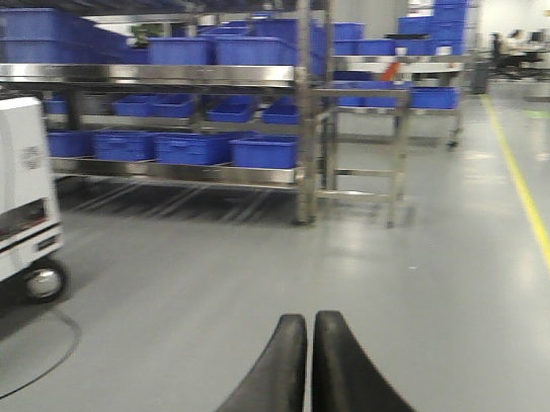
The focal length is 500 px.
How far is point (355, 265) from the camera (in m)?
2.36
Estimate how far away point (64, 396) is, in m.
1.52
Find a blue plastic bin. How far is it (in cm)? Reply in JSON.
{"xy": [266, 151], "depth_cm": 268.9}
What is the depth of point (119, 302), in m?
2.07
